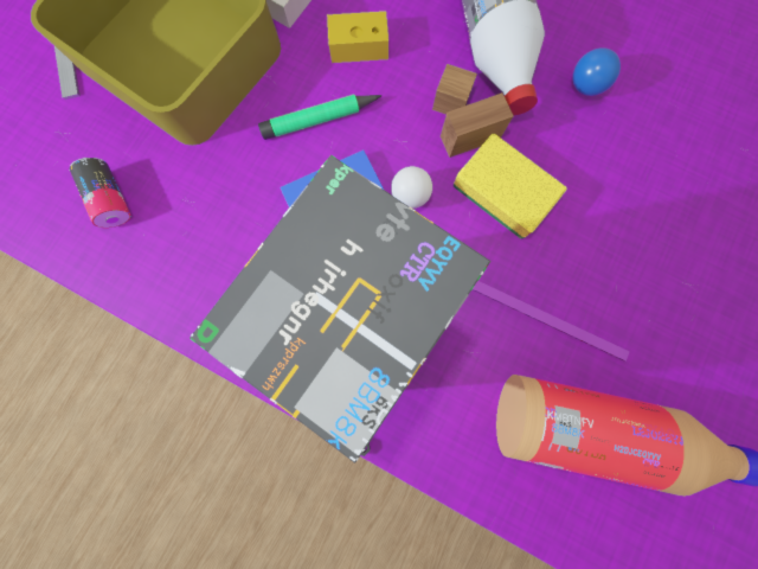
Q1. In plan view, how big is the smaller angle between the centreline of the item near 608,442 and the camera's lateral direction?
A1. approx. 12 deg

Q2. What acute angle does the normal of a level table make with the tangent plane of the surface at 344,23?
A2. approx. 90 deg

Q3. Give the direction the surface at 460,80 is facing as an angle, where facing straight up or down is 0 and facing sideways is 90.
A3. approx. 0 deg

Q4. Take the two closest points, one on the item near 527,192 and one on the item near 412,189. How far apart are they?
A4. approx. 0.026 meters

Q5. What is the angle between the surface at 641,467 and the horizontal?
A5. approx. 26 deg

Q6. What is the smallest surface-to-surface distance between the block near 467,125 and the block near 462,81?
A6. approx. 0.010 meters

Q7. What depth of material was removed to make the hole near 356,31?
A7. approx. 0.003 meters

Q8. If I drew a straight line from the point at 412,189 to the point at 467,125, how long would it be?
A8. approx. 0.081 meters

